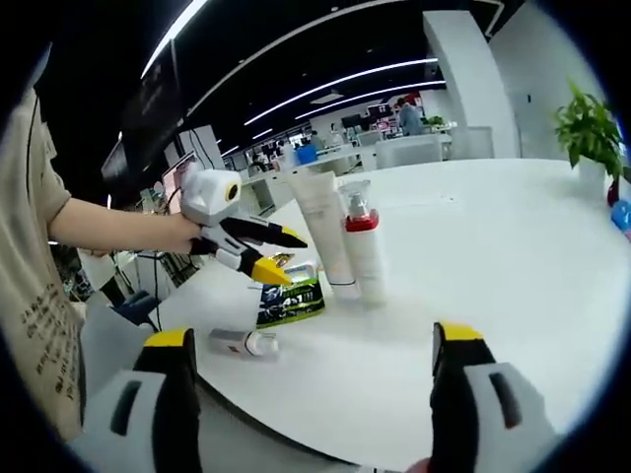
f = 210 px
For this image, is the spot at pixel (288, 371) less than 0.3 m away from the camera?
Yes.
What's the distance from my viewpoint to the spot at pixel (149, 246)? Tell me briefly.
Roughly 0.225 m.
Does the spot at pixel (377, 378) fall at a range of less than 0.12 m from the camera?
No.
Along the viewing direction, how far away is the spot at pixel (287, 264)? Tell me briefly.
Estimated at 0.462 m.
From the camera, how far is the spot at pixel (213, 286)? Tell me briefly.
0.472 m from the camera.
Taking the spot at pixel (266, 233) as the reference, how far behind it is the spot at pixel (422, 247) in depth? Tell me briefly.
Roughly 0.048 m.
